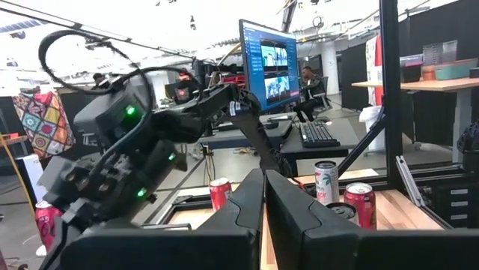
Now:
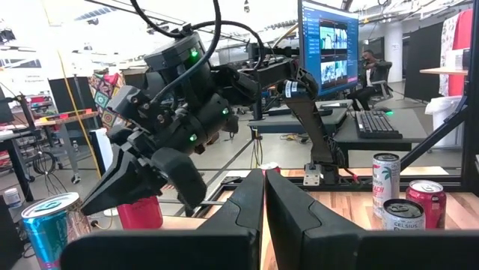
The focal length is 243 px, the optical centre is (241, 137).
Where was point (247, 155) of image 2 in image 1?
[200, 172]
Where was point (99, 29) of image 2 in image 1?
[26, 44]
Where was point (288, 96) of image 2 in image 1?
[233, 114]
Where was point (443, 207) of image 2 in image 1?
[373, 205]
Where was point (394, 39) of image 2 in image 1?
[329, 56]
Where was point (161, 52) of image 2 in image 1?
moved
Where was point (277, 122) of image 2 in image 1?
[227, 137]
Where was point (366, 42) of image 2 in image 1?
[306, 58]
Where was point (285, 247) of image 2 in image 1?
on the gripper
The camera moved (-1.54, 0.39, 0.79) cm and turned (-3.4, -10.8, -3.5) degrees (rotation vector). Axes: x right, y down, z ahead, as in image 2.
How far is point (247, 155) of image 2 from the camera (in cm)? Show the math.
Same point in image 1: (200, 172)
Lens distortion: small
Without the rotation = (200, 172) rotated by (3.4, 10.8, 3.5) degrees = (245, 156)
Shift in x = 245 - 247 = -2 px, too small to triangulate
Depth ≈ 377.6 cm
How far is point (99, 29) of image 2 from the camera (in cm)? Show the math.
Same point in image 1: (26, 44)
Lens distortion: small
Without the rotation = (26, 44) rotated by (3.4, 10.8, 3.5) degrees = (98, 30)
Shift in x = 98 - 99 = -1 px, too small to triangulate
Depth ≈ 498.4 cm
